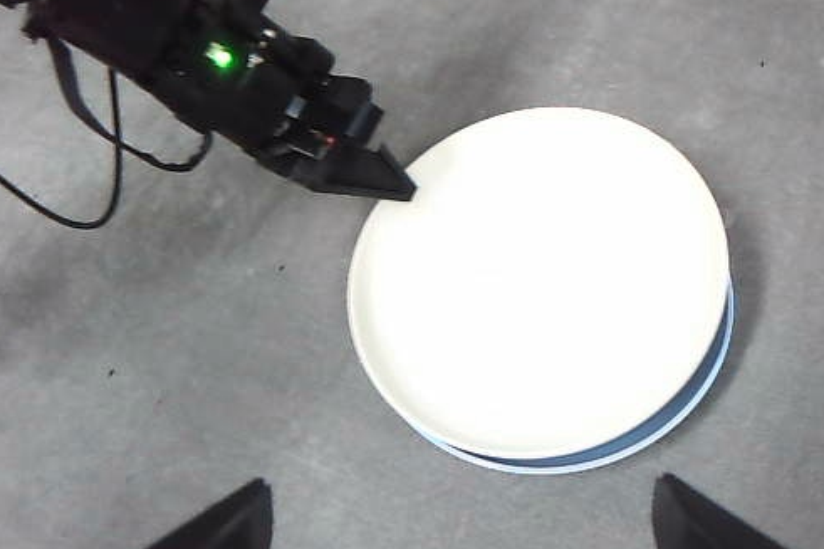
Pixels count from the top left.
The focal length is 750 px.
How much space is there between your fingertips and the matte cream-white round plate at pixel [536, 304]? Report lengths in cm.
Answer:
Looks like 29.6 cm.
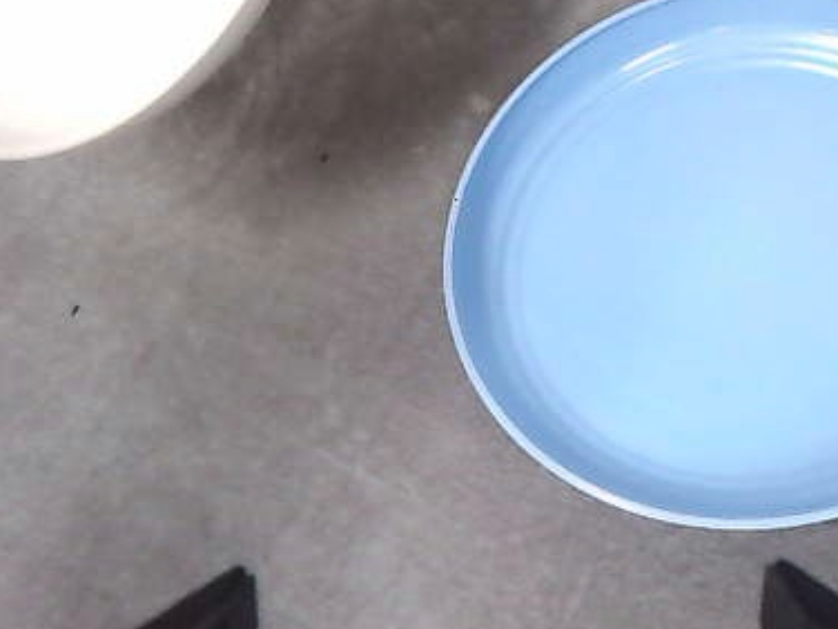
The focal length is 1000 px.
How much space is there between your fingertips and the blue plate at pixel [761, 235]? Report lengths in cm.
Answer:
Looks like 25.0 cm.
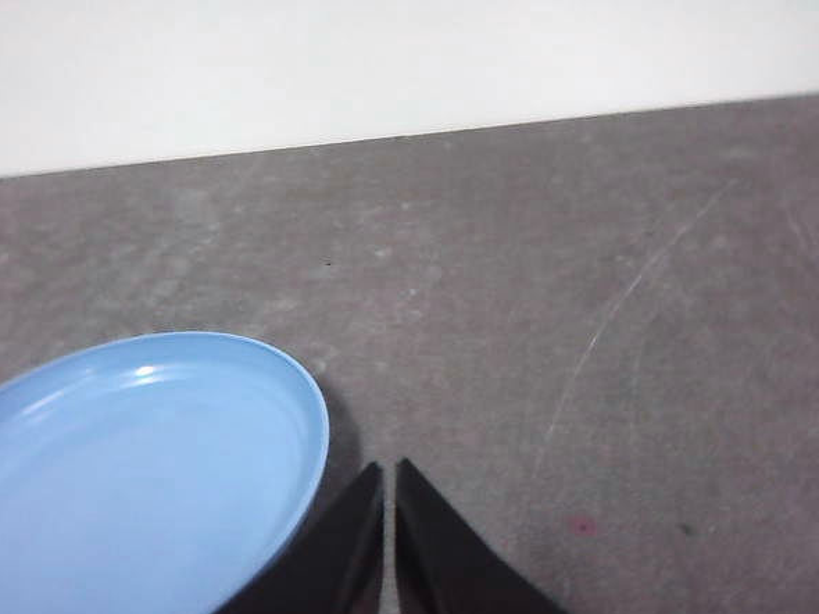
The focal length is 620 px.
How much space is there between your fingertips and the blue plate at pixel [117, 489]? Report lengths in cm.
Answer:
Looks like 21.1 cm.
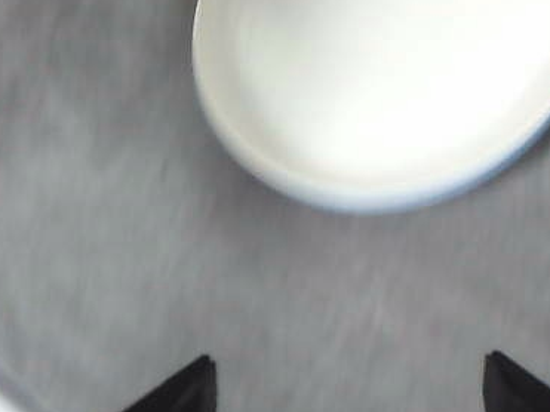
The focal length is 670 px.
How much space is there between your fingertips and the white plate at pixel [396, 21]? Report lengths in cm.
Answer:
Looks like 26.5 cm.
